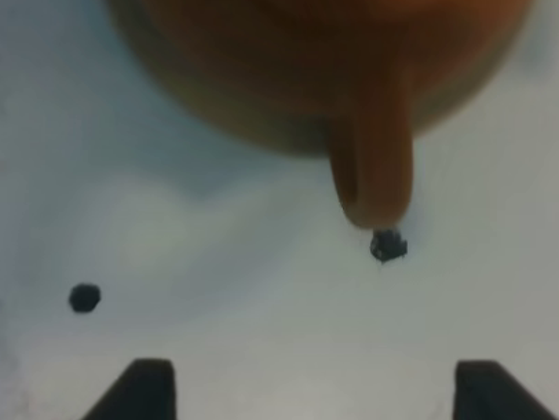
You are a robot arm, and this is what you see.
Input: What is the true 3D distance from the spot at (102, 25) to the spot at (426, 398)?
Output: I get 0.124 meters.
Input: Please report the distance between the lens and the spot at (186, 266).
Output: 0.212 meters or so.
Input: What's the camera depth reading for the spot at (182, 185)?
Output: Roughly 0.210 meters from the viewpoint.
